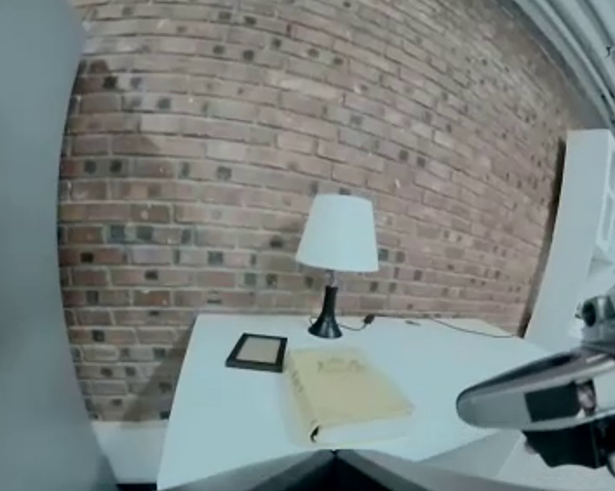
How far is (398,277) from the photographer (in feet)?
3.040

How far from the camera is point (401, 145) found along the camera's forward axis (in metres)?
0.875

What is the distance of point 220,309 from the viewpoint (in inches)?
29.43

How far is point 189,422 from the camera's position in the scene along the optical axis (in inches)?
11.58

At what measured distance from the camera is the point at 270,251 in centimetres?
78.1

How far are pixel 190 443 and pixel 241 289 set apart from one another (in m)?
0.522

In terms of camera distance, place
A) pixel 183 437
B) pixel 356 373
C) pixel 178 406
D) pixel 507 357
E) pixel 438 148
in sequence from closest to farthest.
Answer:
pixel 183 437 → pixel 178 406 → pixel 356 373 → pixel 507 357 → pixel 438 148

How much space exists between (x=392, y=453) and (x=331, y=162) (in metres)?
0.759

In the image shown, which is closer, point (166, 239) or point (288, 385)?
point (288, 385)

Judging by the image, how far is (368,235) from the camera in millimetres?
634

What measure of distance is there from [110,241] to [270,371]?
568 mm

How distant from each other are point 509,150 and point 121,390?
181.3 cm

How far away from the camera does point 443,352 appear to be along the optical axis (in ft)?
2.078

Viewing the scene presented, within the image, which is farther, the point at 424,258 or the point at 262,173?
the point at 424,258

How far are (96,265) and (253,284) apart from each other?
45.2cm

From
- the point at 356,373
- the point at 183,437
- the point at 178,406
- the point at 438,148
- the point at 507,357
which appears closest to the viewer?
the point at 183,437

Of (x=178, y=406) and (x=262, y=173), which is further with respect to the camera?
(x=262, y=173)

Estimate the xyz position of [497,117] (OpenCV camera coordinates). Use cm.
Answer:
(80.6, -61.1, 99.8)

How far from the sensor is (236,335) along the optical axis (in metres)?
0.610

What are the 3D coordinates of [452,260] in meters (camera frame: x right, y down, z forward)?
(0.591, 0.040, 0.999)

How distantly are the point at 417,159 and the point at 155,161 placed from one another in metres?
0.811

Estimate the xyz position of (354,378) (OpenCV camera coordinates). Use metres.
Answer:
(0.076, 0.214, 0.381)

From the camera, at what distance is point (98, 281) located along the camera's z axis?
25.08 inches
